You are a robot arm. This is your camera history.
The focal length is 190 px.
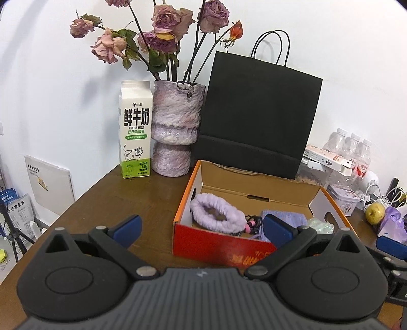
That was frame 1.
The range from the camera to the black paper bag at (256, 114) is 15 inches.
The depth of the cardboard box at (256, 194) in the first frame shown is 18 inches.
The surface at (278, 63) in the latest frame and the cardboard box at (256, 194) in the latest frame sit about 14 inches from each other.
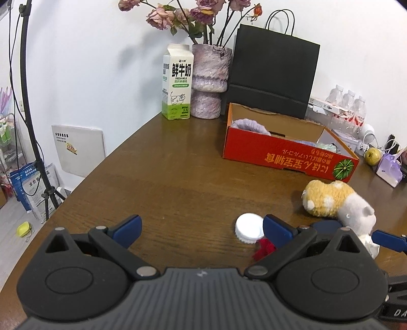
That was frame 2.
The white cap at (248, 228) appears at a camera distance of 9 inches.
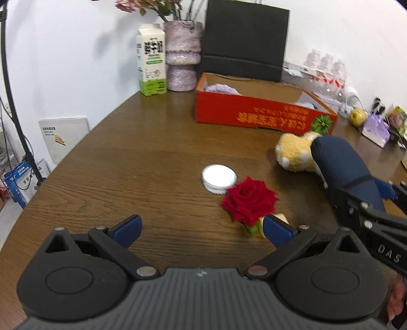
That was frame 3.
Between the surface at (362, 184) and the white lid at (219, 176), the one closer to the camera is the surface at (362, 184).
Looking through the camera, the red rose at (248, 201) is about 7 inches away.
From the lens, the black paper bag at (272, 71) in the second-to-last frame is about 19 inches away.
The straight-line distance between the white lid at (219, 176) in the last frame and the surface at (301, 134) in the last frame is 10 inches.
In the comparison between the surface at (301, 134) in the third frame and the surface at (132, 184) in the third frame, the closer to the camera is the surface at (132, 184) in the third frame.
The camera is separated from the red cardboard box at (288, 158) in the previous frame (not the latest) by 14 inches.
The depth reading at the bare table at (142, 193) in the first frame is 16 inches.
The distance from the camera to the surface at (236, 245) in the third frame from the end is 9 inches.
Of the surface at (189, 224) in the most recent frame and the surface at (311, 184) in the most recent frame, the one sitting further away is the surface at (311, 184) in the most recent frame.
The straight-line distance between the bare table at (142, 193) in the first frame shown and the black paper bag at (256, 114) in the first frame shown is 12 inches.
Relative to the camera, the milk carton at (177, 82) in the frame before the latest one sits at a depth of 19 inches.
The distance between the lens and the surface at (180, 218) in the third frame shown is 8 inches.
